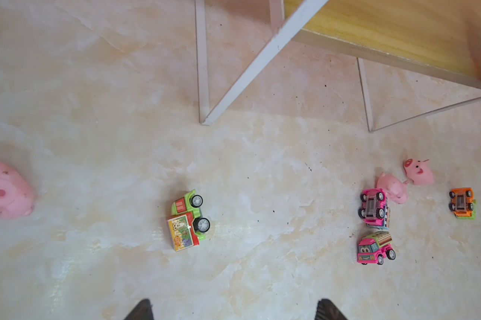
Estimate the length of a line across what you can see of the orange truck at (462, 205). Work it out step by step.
True size ≈ 5.0 cm
Endpoints: (462, 188), (462, 217)
Apparent size = 217 − 188 = 29 px
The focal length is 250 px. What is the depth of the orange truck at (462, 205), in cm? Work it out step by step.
Distance from the camera = focal length × true size / apparent size = 250 × 5.0 / 29 = 43.1 cm
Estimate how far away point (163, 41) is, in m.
0.29
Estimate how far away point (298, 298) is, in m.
0.30
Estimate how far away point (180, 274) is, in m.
0.25
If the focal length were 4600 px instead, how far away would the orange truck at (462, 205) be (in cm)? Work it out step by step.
Distance from the camera = focal length × true size / apparent size = 4600 × 5.0 / 29 = 793.1 cm
